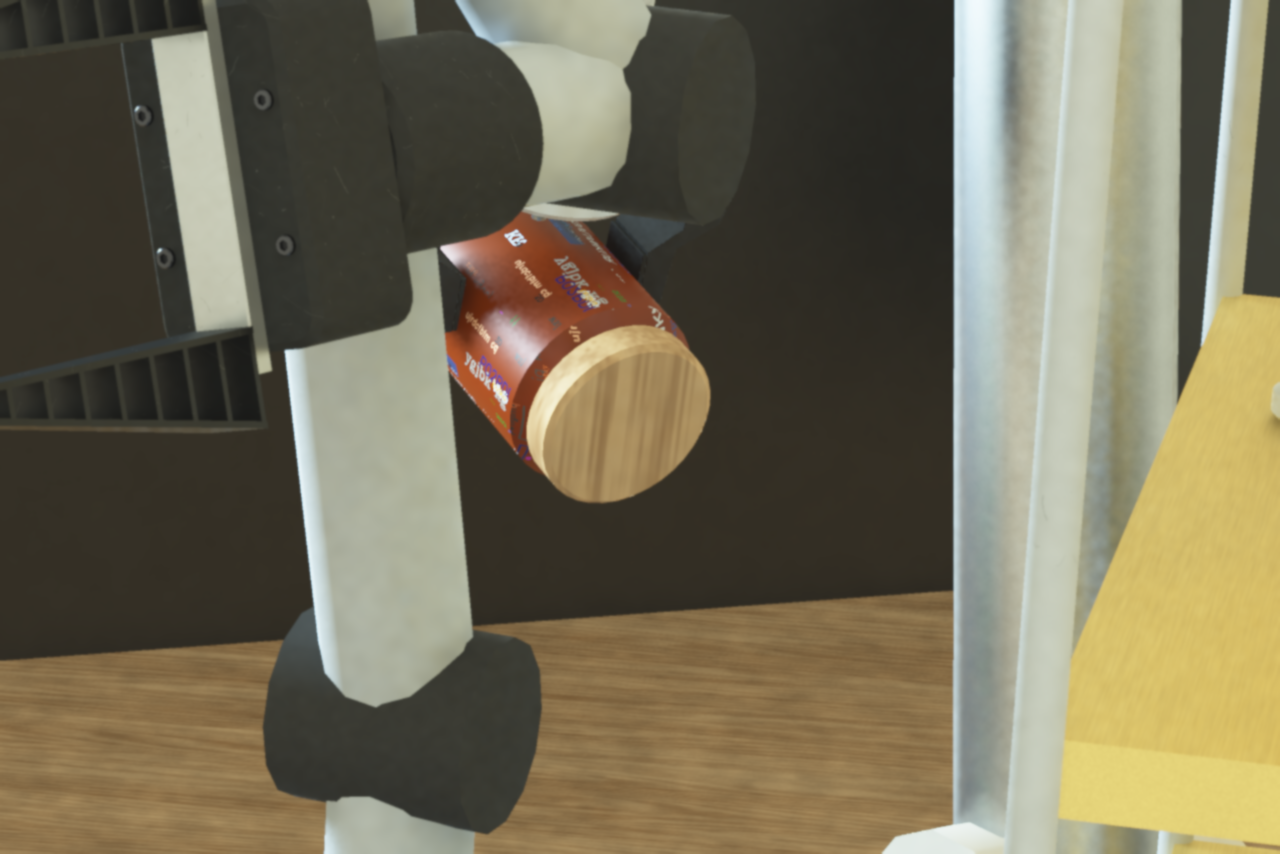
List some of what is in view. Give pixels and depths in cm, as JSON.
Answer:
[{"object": "jar", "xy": [574, 360], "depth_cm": 137.8}]

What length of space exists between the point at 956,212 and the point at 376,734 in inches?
8.60

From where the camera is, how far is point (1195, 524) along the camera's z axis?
36.06 inches

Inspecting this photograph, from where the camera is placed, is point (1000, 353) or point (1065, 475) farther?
point (1000, 353)

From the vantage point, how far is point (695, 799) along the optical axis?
4.221 meters

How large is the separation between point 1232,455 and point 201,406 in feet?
0.778

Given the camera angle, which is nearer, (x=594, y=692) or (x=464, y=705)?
(x=464, y=705)

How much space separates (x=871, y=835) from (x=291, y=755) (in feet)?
9.805

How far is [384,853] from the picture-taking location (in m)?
1.195

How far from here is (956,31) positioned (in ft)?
3.923

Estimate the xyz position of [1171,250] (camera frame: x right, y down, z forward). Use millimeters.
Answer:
(148, -49, 1193)

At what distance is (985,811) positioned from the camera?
121.7 cm

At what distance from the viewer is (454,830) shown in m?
1.201

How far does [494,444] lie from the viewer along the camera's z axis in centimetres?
466.8

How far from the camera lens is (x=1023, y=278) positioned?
1.182 m

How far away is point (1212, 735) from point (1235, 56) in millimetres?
363

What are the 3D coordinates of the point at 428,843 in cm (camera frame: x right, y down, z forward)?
(-5.9, 11.6, 119.6)
